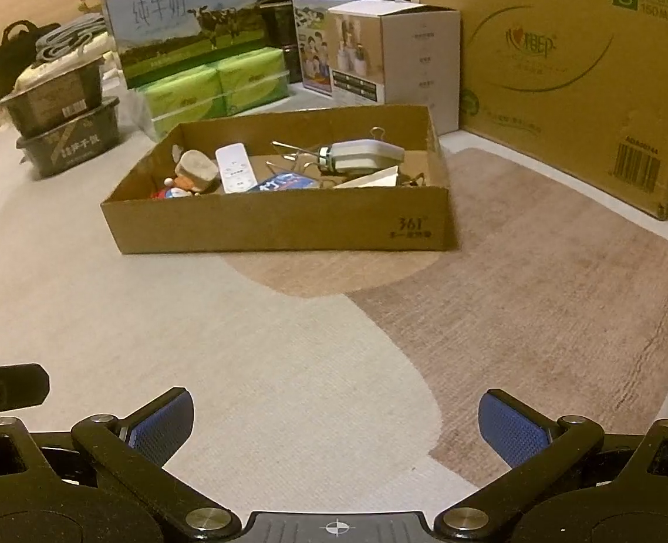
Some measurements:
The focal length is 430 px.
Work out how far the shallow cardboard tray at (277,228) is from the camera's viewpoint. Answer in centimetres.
roughly 39.1 centimetres
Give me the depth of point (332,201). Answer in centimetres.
roughly 36.6 centimetres
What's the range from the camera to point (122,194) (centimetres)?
roughly 42.6 centimetres
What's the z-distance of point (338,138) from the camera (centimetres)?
roughly 54.4 centimetres
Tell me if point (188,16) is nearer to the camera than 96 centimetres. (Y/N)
Y
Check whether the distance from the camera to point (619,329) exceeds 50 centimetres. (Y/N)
N
